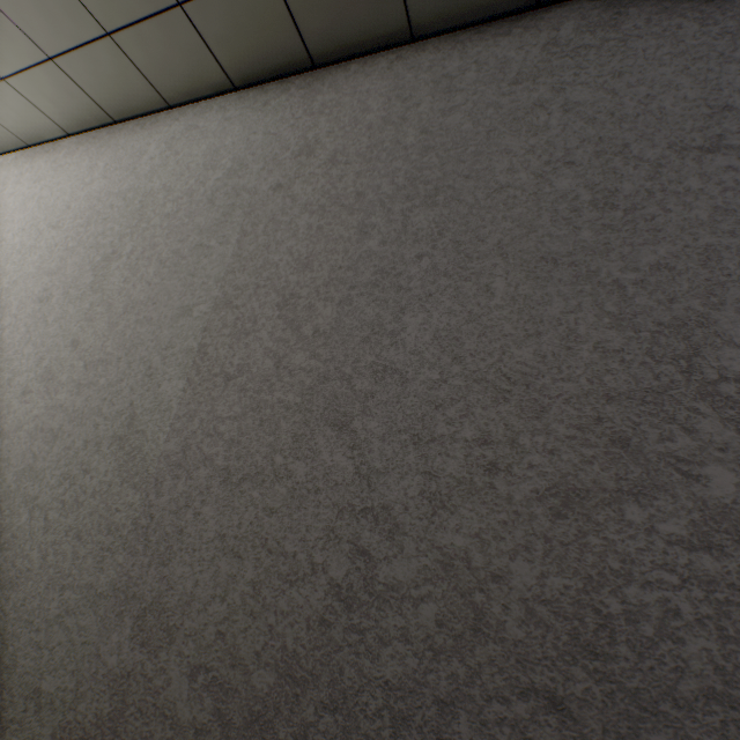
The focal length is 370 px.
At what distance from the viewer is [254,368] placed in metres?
1.33

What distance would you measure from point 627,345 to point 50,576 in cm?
202

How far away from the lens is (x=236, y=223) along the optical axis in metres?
1.65

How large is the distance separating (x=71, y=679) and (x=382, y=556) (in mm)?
1109

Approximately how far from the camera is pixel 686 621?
0.74m

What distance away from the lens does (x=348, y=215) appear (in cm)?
143

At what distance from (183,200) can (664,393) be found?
2108 millimetres

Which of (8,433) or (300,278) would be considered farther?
(8,433)

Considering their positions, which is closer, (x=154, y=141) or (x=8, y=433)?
(x=8, y=433)

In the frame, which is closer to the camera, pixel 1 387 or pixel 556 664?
pixel 556 664

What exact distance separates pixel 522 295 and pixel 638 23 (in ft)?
3.55

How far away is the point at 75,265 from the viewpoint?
2.01m

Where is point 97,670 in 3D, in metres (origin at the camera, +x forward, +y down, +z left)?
(1.15, 0.93, 0.85)

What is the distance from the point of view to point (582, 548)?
2.73 ft

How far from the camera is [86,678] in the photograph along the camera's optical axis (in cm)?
115

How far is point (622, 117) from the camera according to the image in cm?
116

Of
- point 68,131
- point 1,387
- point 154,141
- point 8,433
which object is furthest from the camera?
point 68,131

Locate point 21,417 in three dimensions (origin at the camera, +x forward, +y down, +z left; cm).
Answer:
(172, 22, 162)

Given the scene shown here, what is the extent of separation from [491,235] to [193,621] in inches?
58.5

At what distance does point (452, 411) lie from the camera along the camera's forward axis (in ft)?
3.40

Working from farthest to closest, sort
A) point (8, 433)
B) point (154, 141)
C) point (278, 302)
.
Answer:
point (154, 141) > point (8, 433) > point (278, 302)

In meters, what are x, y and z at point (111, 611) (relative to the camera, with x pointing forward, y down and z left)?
(1.20, 0.78, 0.84)

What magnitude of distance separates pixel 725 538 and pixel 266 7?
2422 mm
